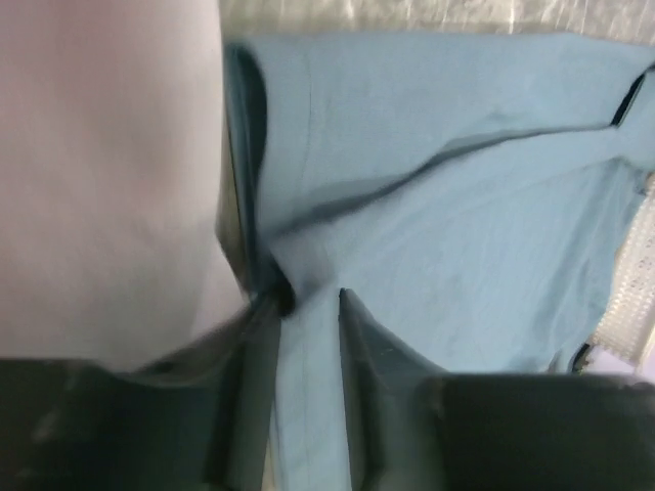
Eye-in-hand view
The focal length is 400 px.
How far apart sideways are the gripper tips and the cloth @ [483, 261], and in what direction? Right by 12.1cm.
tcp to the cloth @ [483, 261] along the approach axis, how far 10.1cm.
